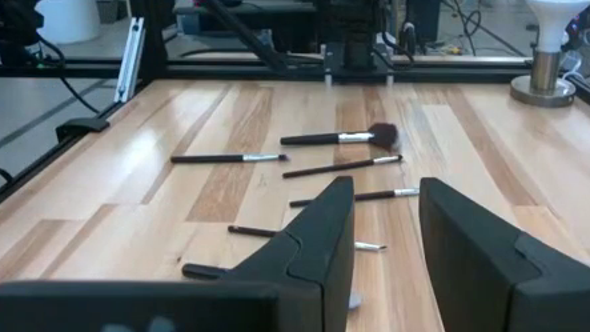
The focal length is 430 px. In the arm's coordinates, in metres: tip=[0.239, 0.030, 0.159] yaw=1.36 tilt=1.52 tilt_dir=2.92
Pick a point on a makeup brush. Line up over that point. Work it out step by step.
Makeup brush: pixel (381, 135)
Spot straight below the gripper: below the image
Error right in the image ≈ 0.045 m
Error up in the image ≈ 0.393 m
Image right, in the arm's axes = (cos(yaw), sin(yaw)) = (cos(1.36), sin(1.36)) = (0.209, 0.978)
Image up, in the arm's axes = (-sin(yaw), cos(yaw)) = (-0.978, 0.209)
Move = error right × image right + error up × image up = 0.045 × (0.209, 0.978) + 0.393 × (-0.978, 0.209) = (-0.375, 0.126) m
Target = tip + move = (0.239, 0.030) + (-0.375, 0.126) = (-0.136, 0.156) m
Distance to move = √((-0.375)² + 0.126²) = 0.396 m
Lined up before moving (within 0.02 m)? 0.396 ≥ 0.02, so no
